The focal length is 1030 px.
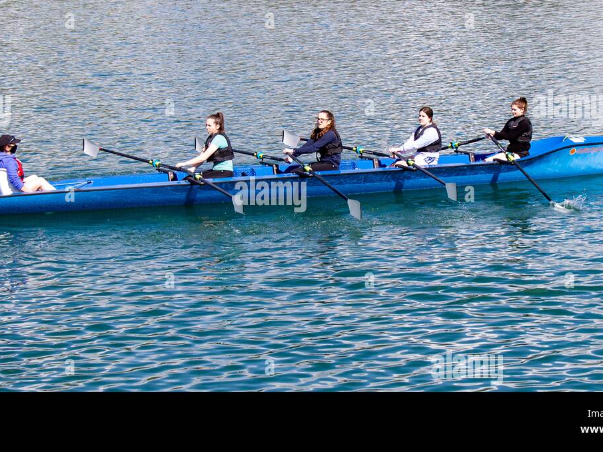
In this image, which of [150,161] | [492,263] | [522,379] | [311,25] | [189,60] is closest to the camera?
[522,379]

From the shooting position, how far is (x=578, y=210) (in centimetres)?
1926

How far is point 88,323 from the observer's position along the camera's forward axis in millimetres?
13555

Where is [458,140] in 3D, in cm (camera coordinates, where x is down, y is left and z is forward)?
(-211, -386, 2547)

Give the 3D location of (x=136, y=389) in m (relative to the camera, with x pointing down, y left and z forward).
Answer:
(1.83, 1.84, 11.50)

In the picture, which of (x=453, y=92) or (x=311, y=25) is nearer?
(x=453, y=92)

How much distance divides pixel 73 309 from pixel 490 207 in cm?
887

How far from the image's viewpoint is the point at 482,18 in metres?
44.4

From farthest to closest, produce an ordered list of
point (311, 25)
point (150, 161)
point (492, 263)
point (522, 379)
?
point (311, 25)
point (150, 161)
point (492, 263)
point (522, 379)

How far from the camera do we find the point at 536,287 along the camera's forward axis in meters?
14.7

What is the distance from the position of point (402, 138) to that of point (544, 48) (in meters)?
14.4

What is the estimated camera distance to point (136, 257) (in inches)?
656

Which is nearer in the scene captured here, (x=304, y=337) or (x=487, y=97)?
(x=304, y=337)

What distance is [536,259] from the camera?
16164 millimetres

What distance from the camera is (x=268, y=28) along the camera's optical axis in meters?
43.8

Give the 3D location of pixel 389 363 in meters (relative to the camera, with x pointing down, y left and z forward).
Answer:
(1.61, -1.03, 12.11)

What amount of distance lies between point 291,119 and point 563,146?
29.2ft

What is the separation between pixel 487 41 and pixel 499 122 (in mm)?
12977

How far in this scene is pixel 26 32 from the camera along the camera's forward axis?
42.7 metres

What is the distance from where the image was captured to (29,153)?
24860 mm

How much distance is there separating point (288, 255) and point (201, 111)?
534 inches

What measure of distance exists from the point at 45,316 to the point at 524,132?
36.4ft
